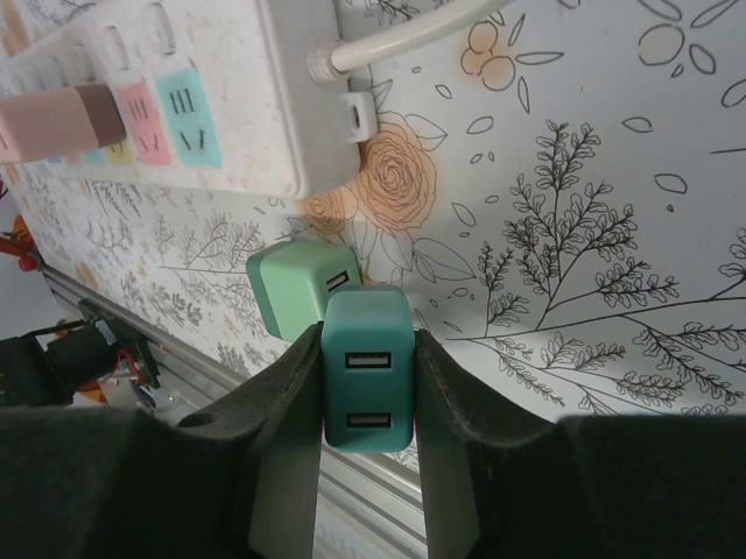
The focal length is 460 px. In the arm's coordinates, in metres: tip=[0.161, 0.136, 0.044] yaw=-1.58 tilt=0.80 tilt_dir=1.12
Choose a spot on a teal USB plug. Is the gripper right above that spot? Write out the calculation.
Teal USB plug: pixel (368, 331)
Where the gripper would land: (430, 295)
Gap right in the image ~ 0.014 m (measured parallel to the ground, though from here the point appears left of the landing spot)
Gap up in the image ~ 0.017 m (measured parallel to the ground, though from here the point appears below the landing spot)
Image right, in the arm's axes = (cos(yaw), sin(yaw)) = (cos(-1.58), sin(-1.58)) = (-0.009, -1.000)
Image up, in the arm's axes = (-sin(yaw), cos(yaw)) = (1.000, -0.009)
Move = gap right * image right + gap up * image up = 0.014 * (-0.009, -1.000) + 0.017 * (1.000, -0.009) = (0.017, -0.014) m
New position = tip + move = (0.161, 0.136) + (0.017, -0.014) = (0.178, 0.122) m
Distance to move = sqrt(0.017**2 + (-0.014)**2) = 0.022 m
Lined up (within 0.02 m)? 0.022 >= 0.02, so no
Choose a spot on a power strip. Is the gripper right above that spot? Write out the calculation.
Power strip: pixel (224, 110)
Where the gripper would land: (430, 295)
Gap right in the image ~ -0.067 m
Gap up in the image ~ 0.061 m
Image right, in the arm's axes = (cos(yaw), sin(yaw)) = (cos(-1.58), sin(-1.58)) = (-0.009, -1.000)
Image up, in the arm's axes = (-sin(yaw), cos(yaw)) = (1.000, -0.009)
Move = gap right * image right + gap up * image up = -0.067 * (-0.009, -1.000) + 0.061 * (1.000, -0.009) = (0.062, 0.066) m
New position = tip + move = (0.161, 0.136) + (0.062, 0.066) = (0.223, 0.202) m
Distance to move = sqrt(0.062**2 + 0.066**2) = 0.091 m
Lined up (within 0.02 m)? 0.091 >= 0.02, so no
